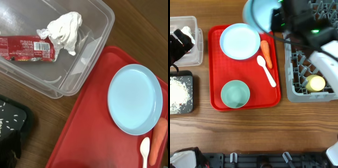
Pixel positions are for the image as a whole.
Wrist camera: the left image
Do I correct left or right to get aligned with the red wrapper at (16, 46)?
left
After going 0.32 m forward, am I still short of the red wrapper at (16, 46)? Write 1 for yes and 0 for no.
0
